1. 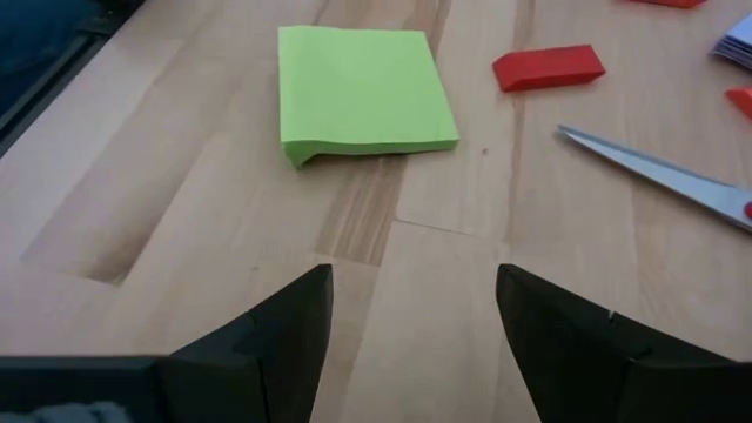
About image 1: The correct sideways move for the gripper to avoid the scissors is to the left.
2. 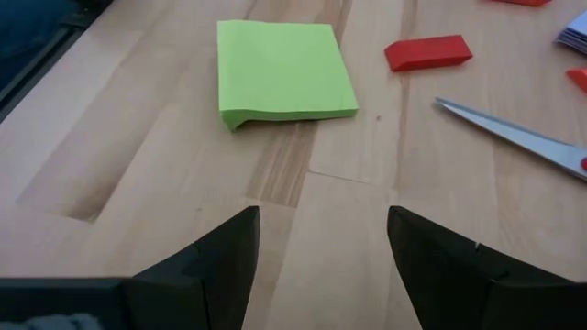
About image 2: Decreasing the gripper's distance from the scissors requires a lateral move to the right.
